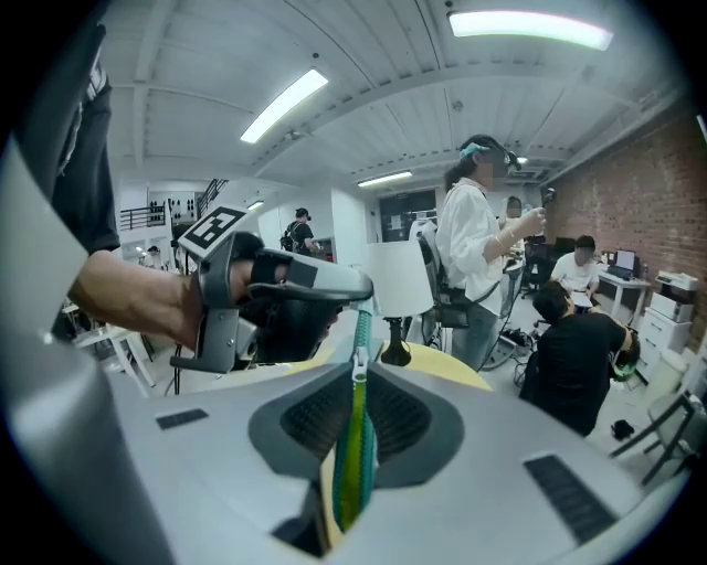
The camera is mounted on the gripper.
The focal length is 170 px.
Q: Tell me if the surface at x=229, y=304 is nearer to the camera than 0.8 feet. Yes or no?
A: Yes.
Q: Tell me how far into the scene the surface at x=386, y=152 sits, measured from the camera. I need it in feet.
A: 9.4 feet.
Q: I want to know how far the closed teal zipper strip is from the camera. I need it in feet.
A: 0.5 feet.
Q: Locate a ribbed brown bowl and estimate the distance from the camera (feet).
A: Can't see any ribbed brown bowl.
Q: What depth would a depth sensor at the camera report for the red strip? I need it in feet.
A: No red strip in view.
